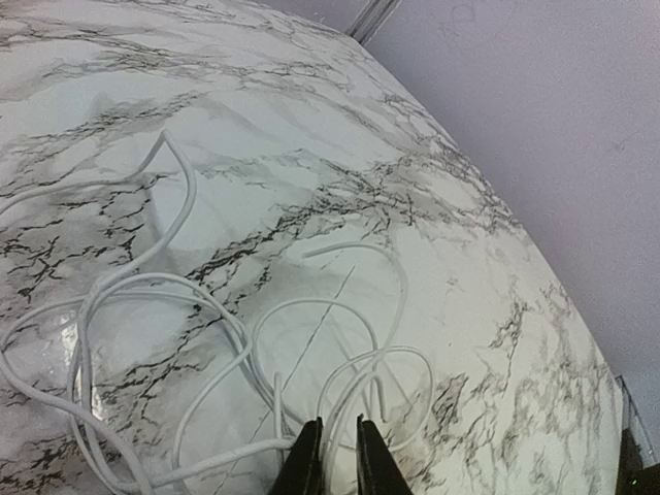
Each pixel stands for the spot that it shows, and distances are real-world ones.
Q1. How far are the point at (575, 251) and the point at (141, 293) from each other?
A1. Just about 50.0 cm.

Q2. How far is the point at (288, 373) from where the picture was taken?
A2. 11.9 cm or so.

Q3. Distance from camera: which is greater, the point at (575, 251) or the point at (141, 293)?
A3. The point at (575, 251) is farther.

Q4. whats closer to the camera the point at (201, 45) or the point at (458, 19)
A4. I'd say the point at (201, 45).

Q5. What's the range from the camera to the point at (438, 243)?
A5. It's about 24.0 cm away.

